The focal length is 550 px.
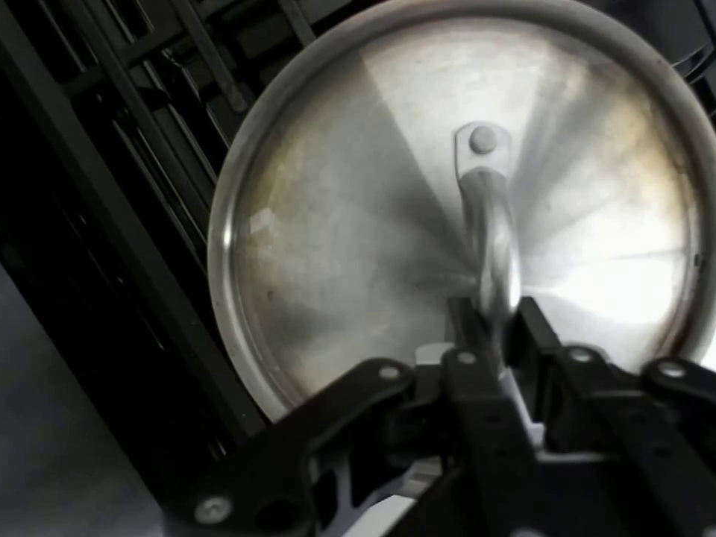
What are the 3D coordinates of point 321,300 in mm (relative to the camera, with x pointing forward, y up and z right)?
(201, -12, -13)

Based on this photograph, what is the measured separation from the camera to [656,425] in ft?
0.30

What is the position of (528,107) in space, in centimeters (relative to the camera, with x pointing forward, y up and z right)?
(18.0, 5.4, 5.7)

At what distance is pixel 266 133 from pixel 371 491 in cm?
12.9

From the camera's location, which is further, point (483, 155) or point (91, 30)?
point (91, 30)

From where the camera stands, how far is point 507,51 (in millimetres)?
179

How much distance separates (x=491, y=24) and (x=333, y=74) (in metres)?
0.06

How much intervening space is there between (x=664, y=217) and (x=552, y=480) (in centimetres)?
13.6

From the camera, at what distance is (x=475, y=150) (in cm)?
18.0

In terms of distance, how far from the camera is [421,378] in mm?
127

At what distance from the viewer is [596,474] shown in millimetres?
89

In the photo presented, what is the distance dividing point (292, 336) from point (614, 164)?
0.13m

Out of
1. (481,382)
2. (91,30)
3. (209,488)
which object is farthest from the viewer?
(91,30)

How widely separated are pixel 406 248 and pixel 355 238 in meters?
0.02

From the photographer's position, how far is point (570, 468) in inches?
3.59

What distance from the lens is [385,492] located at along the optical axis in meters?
0.12

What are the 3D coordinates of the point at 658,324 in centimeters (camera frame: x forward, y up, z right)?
(19.1, -2.0, 10.9)

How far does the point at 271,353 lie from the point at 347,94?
9.9 centimetres

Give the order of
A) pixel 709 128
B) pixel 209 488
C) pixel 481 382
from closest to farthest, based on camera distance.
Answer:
pixel 209 488, pixel 481 382, pixel 709 128

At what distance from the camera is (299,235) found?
20.1cm

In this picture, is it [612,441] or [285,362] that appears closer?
[612,441]

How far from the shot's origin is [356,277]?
0.645 feet
